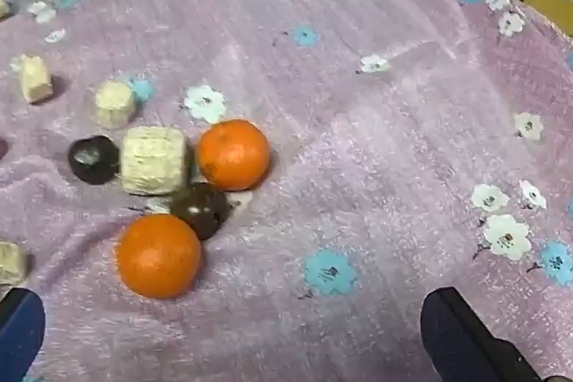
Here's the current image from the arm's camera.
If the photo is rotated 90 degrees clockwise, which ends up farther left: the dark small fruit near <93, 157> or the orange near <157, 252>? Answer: the orange
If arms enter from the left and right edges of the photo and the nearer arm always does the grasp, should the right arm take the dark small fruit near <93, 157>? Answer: no
